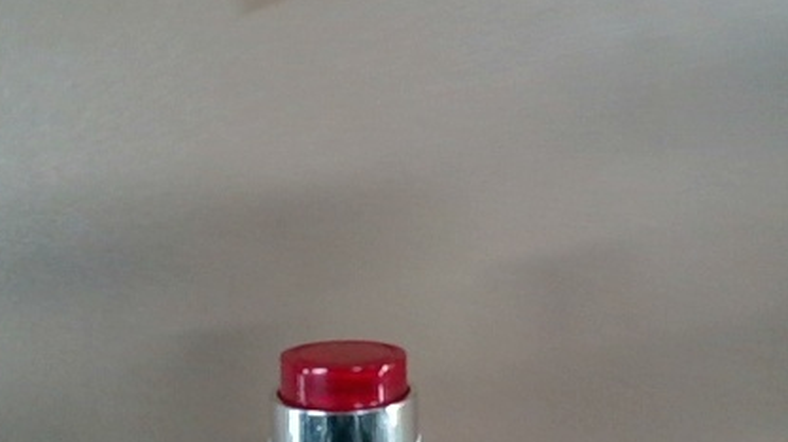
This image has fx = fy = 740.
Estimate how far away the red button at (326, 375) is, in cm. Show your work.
Physical span ≈ 2.2 cm
Opposite edges: (282, 375), (405, 375)
Apparent span = 405 − 282 = 123 px
Distance from the camera = focal length × physical span / apparent span = 740 × 2.2 / 123 = 13.2 cm
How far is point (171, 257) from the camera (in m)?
0.210
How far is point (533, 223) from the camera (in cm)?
20.8
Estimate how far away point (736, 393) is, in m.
0.223
